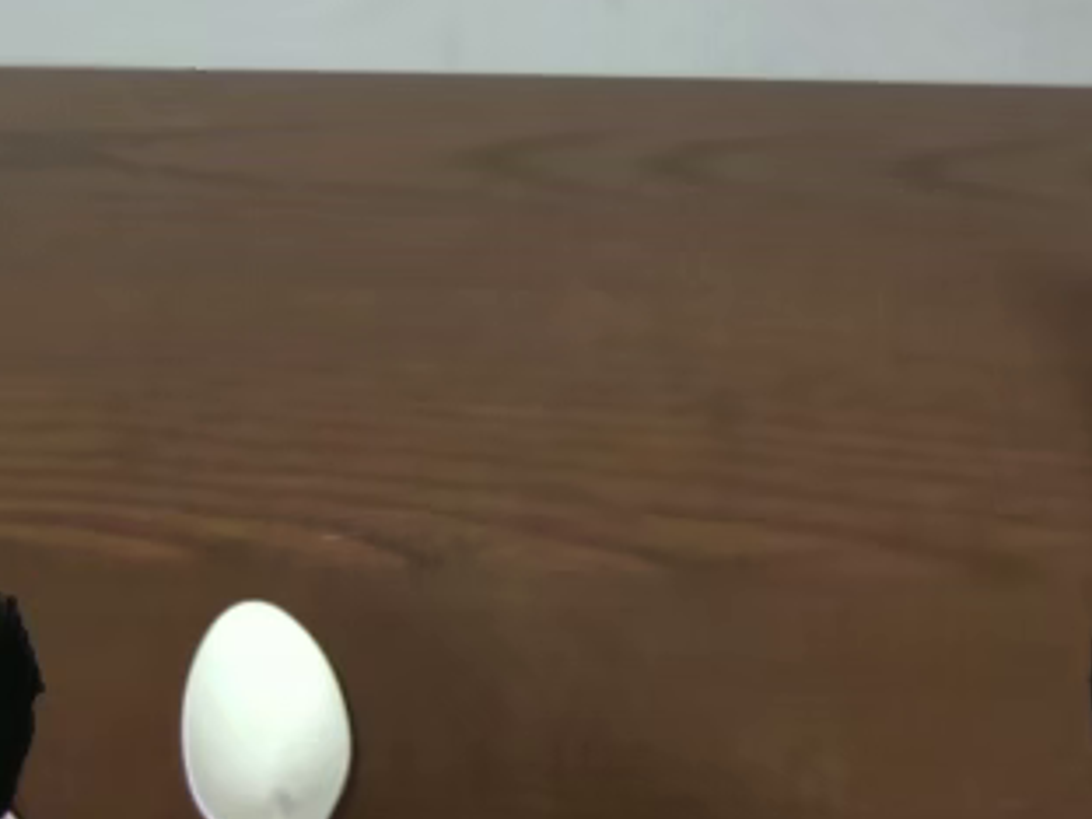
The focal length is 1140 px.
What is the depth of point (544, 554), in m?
0.33
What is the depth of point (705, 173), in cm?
52.7
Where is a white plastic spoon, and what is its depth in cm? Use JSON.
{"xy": [267, 715], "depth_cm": 26.7}
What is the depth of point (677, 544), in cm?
32.9
